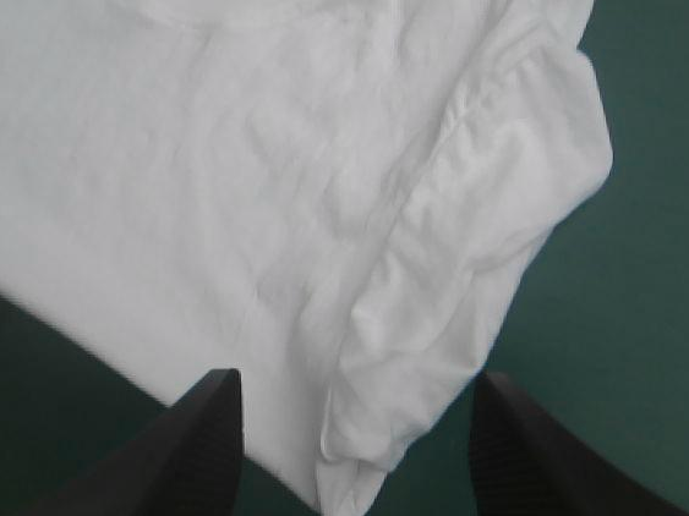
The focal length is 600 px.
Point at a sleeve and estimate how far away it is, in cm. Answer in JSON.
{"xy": [520, 152], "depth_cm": 25.5}
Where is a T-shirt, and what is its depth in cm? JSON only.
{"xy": [300, 188], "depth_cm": 28.4}
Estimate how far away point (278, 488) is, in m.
0.273
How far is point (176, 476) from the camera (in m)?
0.083
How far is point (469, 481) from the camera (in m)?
0.262
